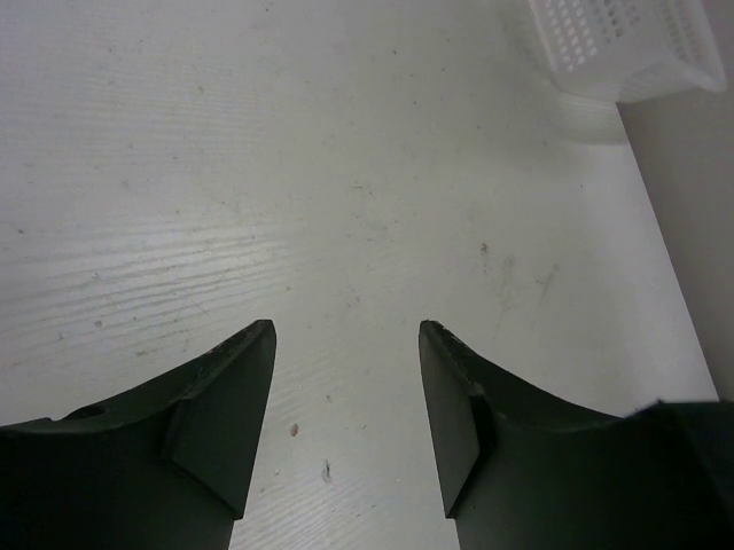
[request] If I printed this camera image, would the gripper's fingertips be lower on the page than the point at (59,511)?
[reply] no
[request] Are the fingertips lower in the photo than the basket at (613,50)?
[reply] yes
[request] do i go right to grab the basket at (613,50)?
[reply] yes
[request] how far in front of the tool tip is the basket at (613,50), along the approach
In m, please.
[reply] around 0.359 metres
